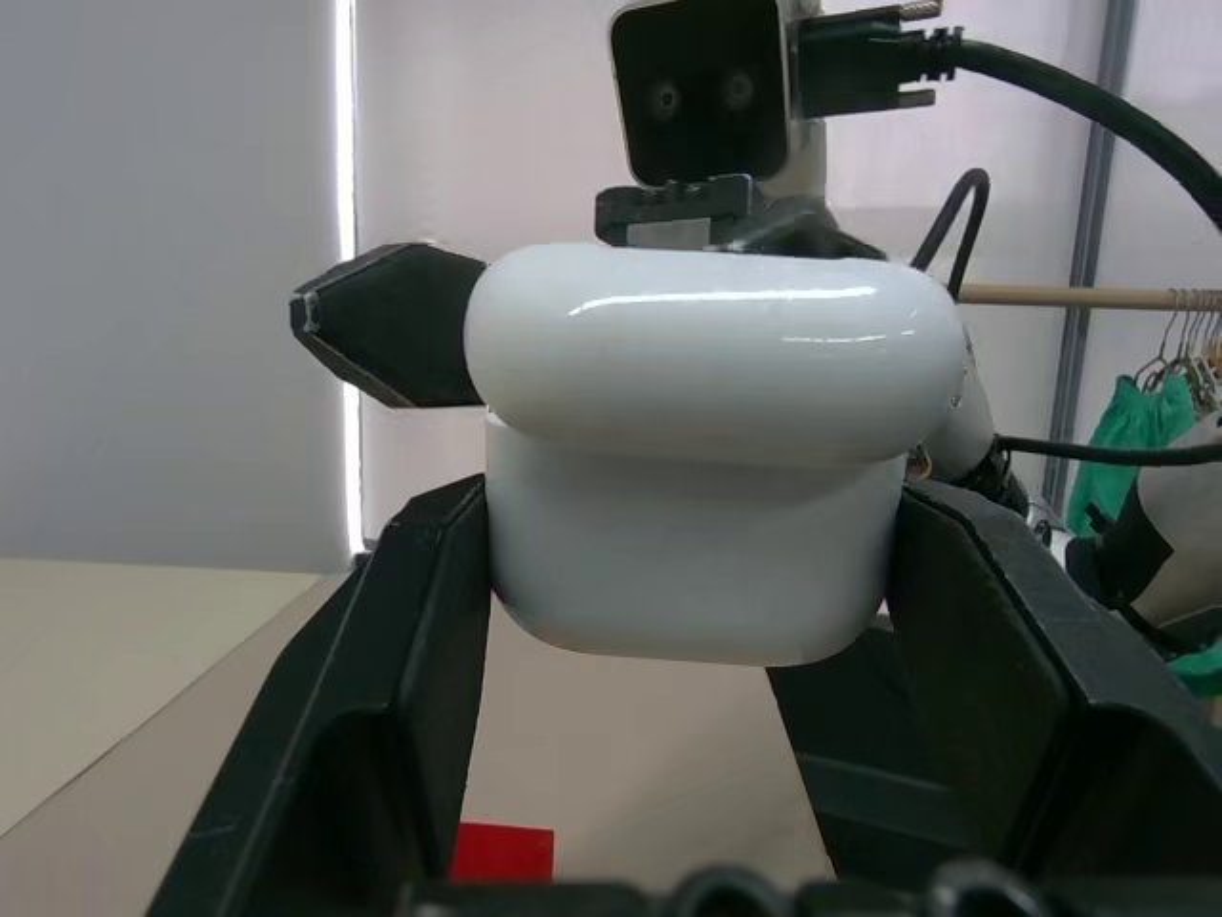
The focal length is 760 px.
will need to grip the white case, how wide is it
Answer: approximately 4.9 cm
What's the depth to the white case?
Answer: approximately 8.7 cm
